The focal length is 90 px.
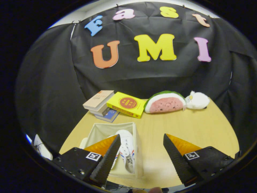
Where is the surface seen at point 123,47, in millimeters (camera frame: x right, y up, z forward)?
(-69, 535, 708)

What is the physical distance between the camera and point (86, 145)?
23.4 cm

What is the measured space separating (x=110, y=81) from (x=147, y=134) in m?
0.700

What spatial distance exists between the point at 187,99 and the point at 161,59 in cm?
46.1

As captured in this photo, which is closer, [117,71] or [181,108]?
[181,108]

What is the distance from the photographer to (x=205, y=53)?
465mm

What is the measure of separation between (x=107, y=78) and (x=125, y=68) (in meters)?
0.232

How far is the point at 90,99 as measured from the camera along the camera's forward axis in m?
0.708

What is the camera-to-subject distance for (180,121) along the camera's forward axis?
0.453 m

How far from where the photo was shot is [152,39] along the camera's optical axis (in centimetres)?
59.7

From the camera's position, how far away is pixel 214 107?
44.4 cm

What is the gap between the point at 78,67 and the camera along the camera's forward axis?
0.860 metres

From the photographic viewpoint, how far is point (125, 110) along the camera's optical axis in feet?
1.901

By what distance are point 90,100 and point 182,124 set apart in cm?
71.4

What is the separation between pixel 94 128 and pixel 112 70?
26.90 inches

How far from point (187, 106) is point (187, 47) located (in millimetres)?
625

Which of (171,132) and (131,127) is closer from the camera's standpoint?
(131,127)

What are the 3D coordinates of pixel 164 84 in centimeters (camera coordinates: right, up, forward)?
(34.2, 13.3, 76.6)

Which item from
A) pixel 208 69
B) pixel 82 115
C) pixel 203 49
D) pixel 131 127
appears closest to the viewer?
pixel 131 127

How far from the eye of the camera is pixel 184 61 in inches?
23.91

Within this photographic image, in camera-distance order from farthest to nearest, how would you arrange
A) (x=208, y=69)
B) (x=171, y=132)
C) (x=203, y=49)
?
(x=208, y=69)
(x=203, y=49)
(x=171, y=132)

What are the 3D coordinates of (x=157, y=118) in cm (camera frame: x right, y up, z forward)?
(18.6, -16.8, 53.6)
